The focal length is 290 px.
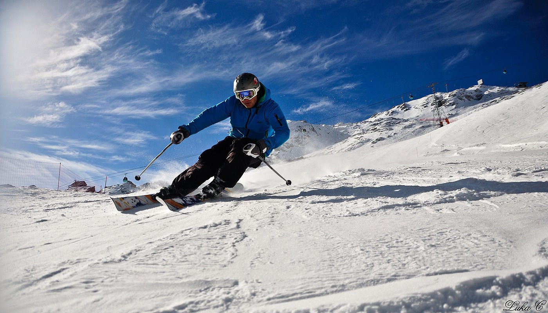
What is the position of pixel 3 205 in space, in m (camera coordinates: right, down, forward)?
(-3.55, 0.65, 3.74)

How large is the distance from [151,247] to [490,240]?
1580mm

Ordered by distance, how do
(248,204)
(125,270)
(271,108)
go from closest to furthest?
1. (125,270)
2. (248,204)
3. (271,108)

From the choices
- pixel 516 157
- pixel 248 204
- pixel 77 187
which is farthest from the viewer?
pixel 77 187

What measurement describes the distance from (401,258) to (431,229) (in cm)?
47

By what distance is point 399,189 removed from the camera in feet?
9.50

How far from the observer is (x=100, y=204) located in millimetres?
3803

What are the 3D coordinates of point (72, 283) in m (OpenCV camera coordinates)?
(-0.72, 0.45, 1.03)

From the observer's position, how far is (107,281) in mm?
1037

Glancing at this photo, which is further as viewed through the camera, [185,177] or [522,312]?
[185,177]

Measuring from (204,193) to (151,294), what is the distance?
260 centimetres

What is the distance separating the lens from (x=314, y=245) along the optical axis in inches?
54.3

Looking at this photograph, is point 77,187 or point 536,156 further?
point 77,187

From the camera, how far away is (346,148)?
2147 inches

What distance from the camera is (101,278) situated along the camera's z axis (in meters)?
1.06

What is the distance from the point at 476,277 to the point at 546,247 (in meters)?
0.46

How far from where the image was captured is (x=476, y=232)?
4.60 feet

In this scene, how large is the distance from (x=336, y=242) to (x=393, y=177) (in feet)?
10.1

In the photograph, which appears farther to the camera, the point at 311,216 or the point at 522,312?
the point at 311,216

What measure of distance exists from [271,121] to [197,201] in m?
1.74

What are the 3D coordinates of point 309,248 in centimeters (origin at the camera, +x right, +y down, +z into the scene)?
(16, 43, 134)

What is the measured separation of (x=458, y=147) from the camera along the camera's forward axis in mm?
11438

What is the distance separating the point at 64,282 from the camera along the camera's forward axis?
104 cm
